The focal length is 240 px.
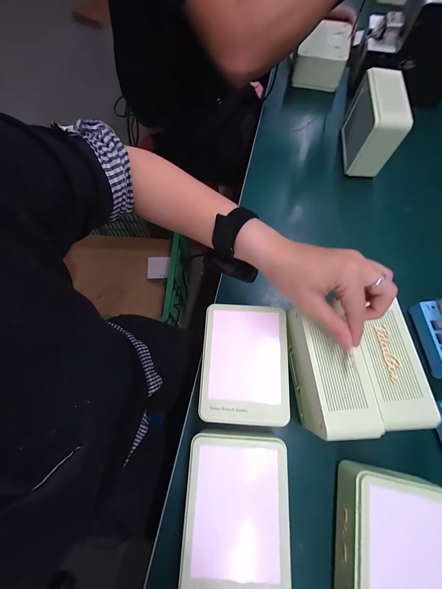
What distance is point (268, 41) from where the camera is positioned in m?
0.377

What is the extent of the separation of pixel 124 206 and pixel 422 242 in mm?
508

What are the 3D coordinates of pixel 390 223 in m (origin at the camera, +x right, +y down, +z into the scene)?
(0.320, -0.133, 0.458)

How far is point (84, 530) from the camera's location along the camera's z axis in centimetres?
44.3

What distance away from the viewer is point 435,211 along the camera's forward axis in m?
0.446

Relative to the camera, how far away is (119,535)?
442 mm

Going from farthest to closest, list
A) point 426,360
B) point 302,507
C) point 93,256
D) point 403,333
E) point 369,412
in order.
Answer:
point 93,256
point 426,360
point 302,507
point 403,333
point 369,412

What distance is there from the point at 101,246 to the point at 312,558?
1.093 meters

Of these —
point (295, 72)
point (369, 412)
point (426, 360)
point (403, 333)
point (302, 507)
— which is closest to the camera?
point (369, 412)

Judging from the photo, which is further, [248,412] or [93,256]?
[93,256]

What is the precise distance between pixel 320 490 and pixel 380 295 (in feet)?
0.829

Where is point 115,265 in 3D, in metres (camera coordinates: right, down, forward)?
(-0.441, -0.121, 1.021)

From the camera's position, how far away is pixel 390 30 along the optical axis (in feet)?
1.541

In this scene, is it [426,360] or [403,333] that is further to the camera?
[426,360]

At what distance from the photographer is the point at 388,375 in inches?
9.41

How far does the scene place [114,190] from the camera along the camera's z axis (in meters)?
0.250

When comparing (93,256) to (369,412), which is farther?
(93,256)

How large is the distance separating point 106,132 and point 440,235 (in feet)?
1.829

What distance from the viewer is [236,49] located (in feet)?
1.199

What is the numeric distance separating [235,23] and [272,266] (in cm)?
36.9

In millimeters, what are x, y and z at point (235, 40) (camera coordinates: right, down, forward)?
(20, -370, 354)

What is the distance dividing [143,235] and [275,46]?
82.0 cm

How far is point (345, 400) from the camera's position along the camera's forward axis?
233mm
